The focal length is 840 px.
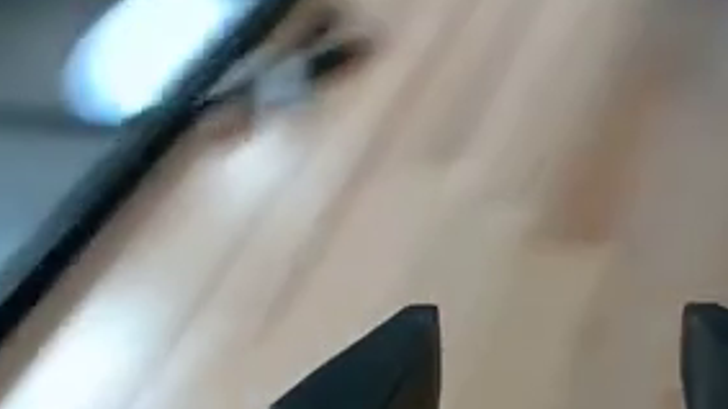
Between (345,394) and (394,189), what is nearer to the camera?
(345,394)

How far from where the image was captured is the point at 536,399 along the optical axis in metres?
0.311

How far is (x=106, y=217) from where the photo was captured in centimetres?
48.7

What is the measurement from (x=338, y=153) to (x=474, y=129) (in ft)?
0.252

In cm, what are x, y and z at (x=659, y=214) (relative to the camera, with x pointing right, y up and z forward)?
(13.1, -0.5, 35.5)

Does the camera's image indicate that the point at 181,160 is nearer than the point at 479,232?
No

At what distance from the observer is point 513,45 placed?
48.7 cm

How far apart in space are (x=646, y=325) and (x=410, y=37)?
0.905 feet

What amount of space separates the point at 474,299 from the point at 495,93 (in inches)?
5.78

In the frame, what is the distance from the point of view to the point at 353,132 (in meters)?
0.475

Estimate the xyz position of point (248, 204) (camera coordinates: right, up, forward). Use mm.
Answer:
(-59, 0, 459)

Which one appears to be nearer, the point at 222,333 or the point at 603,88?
the point at 222,333

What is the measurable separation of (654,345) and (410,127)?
0.200m

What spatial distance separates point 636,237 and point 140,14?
3.177ft

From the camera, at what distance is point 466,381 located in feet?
1.077

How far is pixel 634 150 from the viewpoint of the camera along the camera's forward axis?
0.389 m

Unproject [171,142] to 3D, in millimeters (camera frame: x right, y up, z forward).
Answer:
(-112, 37, 519)

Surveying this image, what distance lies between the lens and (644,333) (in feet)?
1.030

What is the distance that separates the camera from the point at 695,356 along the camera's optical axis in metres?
0.096

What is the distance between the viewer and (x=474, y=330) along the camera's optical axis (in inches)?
13.58

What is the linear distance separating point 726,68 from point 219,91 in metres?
0.299

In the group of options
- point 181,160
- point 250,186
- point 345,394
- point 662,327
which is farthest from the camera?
point 181,160

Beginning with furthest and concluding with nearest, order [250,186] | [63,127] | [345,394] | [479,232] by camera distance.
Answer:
1. [63,127]
2. [250,186]
3. [479,232]
4. [345,394]
